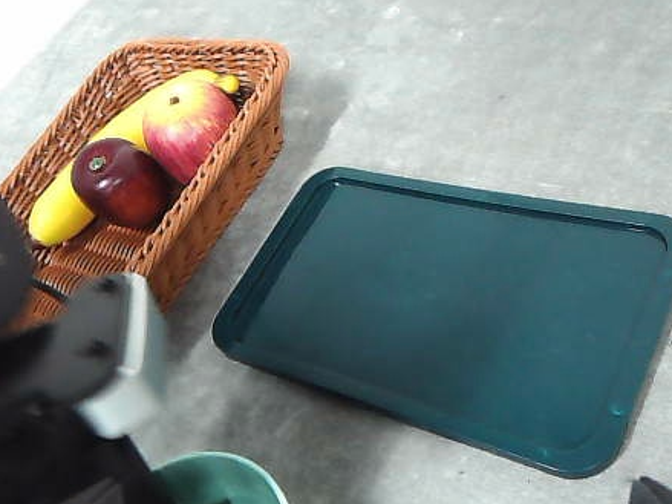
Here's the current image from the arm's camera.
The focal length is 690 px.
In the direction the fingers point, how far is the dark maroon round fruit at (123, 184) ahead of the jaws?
388 millimetres

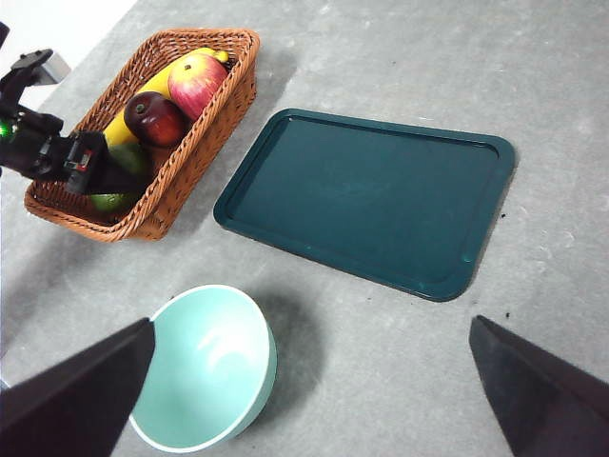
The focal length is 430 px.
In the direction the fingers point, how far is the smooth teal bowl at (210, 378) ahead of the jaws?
187 millimetres

